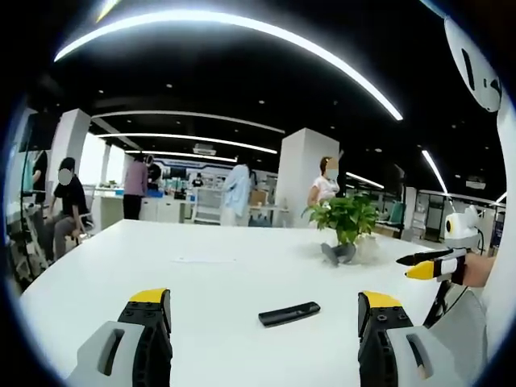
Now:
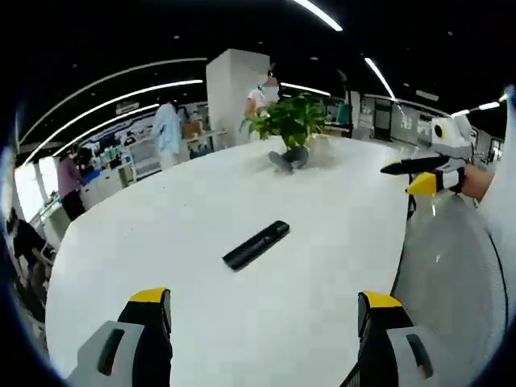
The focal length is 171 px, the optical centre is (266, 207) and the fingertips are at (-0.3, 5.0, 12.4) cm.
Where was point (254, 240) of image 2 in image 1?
[288, 310]
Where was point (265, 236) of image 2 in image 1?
[298, 310]
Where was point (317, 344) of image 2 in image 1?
out of view
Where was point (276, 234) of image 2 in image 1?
[307, 311]
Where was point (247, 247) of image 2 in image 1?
[281, 313]
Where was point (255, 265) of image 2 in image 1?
[283, 329]
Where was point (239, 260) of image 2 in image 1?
[271, 320]
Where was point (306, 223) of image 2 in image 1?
[337, 310]
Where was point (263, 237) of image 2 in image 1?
[296, 310]
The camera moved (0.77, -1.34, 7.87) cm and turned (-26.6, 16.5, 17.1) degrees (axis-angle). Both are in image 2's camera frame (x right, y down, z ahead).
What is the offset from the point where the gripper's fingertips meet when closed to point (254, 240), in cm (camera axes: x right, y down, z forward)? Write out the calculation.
Match in image 1: (288, 310)
Lens distortion: too large to triangulate
Estimated depth ≈ 32.7 cm
Right of the camera = (x - centre x) × depth / focal length = (254 - 266) × 32.7 / 171 = -2.3 cm
Down from the camera = (y - centre y) × depth / focal length = (240 - 207) × 32.7 / 171 = 6.3 cm
From the fingertips = (right, down, depth) - fingertips = (-2.3, 6.3, 32.7) - (-0.3, 5.0, 12.4) = (-2.0, 1.3, 20.3) cm
Is that point where the fingertips would close? no
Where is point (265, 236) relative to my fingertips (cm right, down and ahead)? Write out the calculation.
Match in image 1: (298, 310)
Lens distortion: too large to triangulate
Estimated depth ≈ 33.4 cm
Right of the camera = (x - centre x) × depth / focal length = (265 - 266) × 33.4 / 171 = -0.2 cm
Down from the camera = (y - centre y) × depth / focal length = (236 - 207) × 33.4 / 171 = 5.7 cm
From the fingertips = (right, down, depth) - fingertips = (-0.2, 5.7, 33.4) - (-0.3, 5.0, 12.4) = (0.1, 0.7, 21.0) cm
Is that point where the fingertips would close? no
